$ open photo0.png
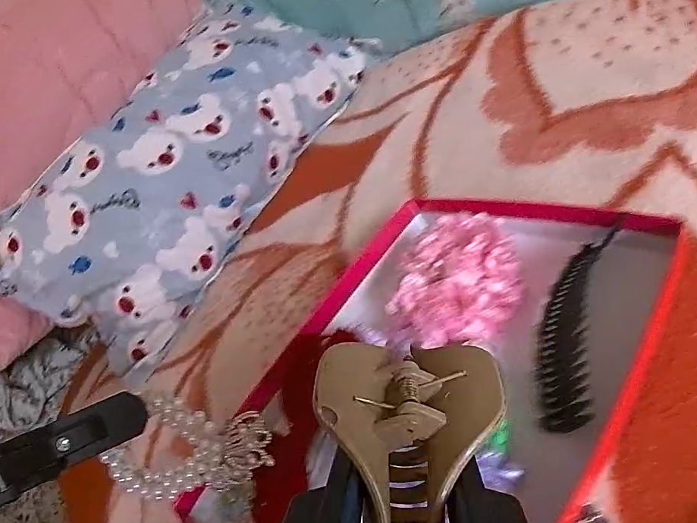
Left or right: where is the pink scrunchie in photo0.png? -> Right
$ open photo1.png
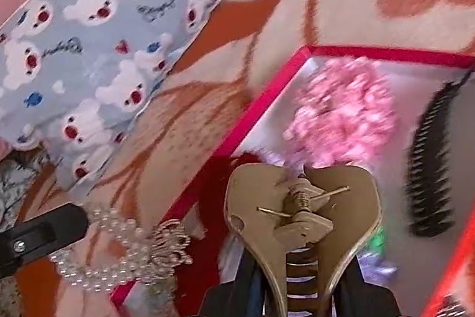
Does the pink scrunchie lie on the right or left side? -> Right
